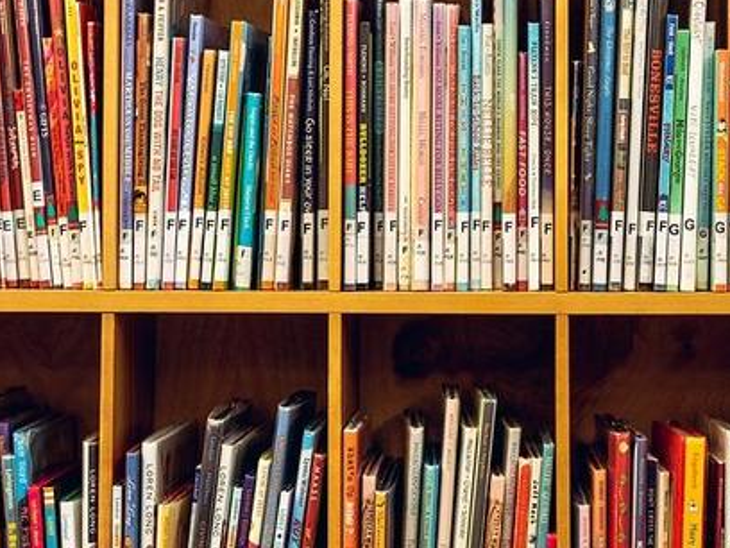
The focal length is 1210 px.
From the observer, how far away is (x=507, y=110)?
147 cm

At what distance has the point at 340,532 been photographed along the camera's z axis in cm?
142

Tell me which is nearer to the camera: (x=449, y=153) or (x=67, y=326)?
(x=449, y=153)

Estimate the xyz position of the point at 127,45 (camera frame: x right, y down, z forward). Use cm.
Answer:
(-29, -28, 147)

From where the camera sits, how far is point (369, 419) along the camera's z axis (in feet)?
5.65

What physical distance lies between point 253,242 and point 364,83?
24 cm

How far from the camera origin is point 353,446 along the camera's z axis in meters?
1.42

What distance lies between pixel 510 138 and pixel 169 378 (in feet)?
2.04

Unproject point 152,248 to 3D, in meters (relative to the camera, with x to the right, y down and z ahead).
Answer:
(-0.26, -0.03, 1.47)

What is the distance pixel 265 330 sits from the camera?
1742 millimetres

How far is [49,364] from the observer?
1750mm

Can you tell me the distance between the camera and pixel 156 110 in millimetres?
1464

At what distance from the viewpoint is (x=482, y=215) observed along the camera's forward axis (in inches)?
57.5

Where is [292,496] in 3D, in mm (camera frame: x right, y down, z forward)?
(-86, 265, 1429)

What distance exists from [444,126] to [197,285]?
0.36 meters

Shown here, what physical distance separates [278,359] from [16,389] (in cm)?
37

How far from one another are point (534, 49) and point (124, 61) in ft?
1.63

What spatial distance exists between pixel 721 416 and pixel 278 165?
0.74 metres

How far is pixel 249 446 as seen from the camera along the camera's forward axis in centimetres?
150

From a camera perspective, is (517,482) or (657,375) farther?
(657,375)

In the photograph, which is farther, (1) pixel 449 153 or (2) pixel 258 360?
(2) pixel 258 360
